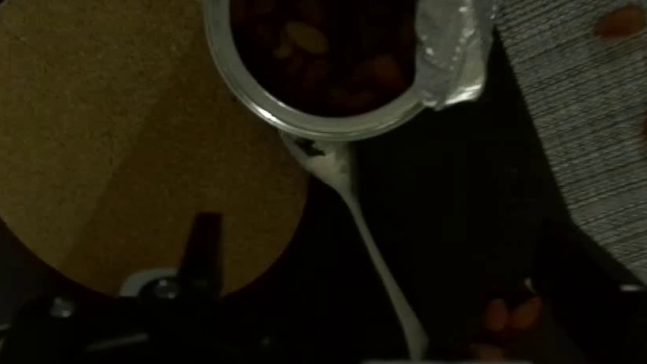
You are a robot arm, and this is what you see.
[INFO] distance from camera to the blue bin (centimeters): no blue bin visible
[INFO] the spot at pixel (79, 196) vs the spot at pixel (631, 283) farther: spot at pixel (79, 196)
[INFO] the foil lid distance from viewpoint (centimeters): 18.4
